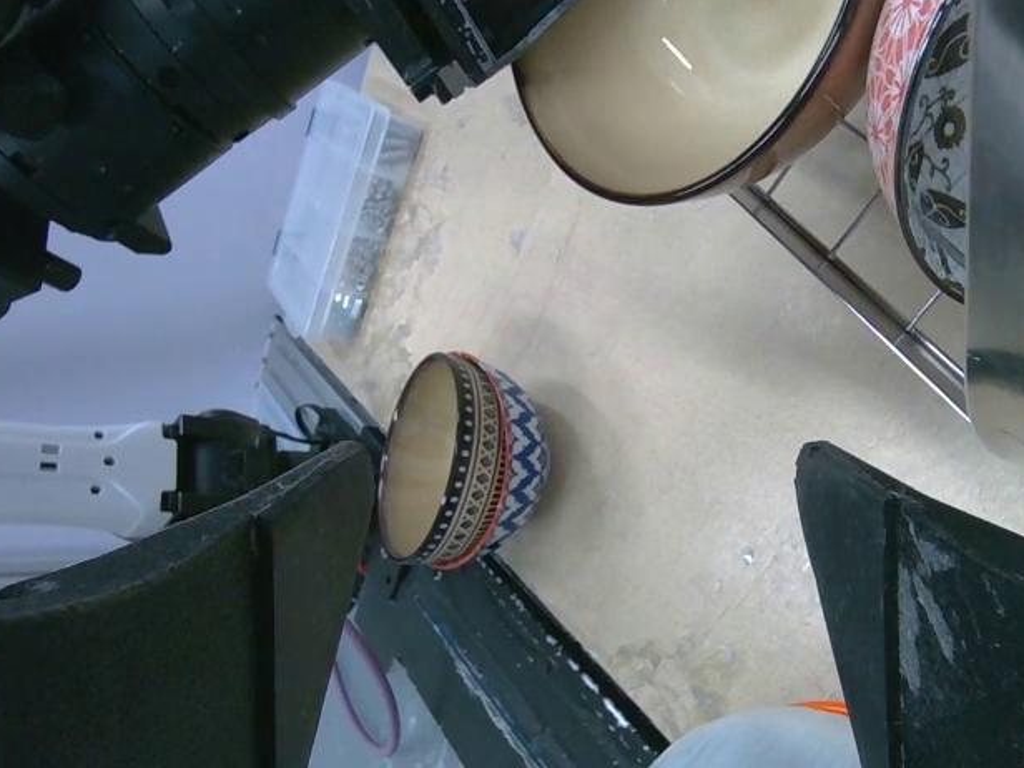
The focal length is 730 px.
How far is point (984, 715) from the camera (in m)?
0.08
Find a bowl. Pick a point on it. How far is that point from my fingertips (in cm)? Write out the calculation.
Where the fingertips would meet: at (584, 455), depth: about 15.0 cm
Bowl: at (429, 418), depth: about 41.8 cm
Forward = object depth - fingertip depth = 41.8 - 15.0 = 26.8 cm
Right of the fingertips: about -9.2 cm
Down from the fingertips: about 0.6 cm
Distance = sqrt(forward^2 + right^2 + down^2) = sqrt(26.8^2 + (-9.2)^2 + 0.6^2) = 28.3 cm
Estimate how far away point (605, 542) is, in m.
0.37
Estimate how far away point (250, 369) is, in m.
0.80
